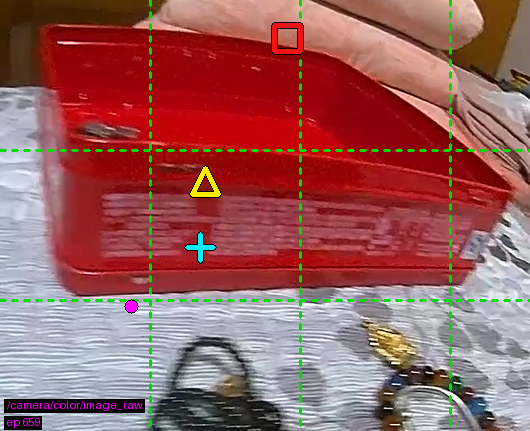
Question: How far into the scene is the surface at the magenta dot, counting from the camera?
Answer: ~18.9 centimetres

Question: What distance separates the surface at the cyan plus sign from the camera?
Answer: ~19.5 centimetres

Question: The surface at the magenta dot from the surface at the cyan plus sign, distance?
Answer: ~3.7 centimetres

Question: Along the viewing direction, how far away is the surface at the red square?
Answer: ~94.2 centimetres

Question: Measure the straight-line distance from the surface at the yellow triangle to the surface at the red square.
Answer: ~84.2 centimetres

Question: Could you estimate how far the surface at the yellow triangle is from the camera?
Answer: ~17.8 centimetres

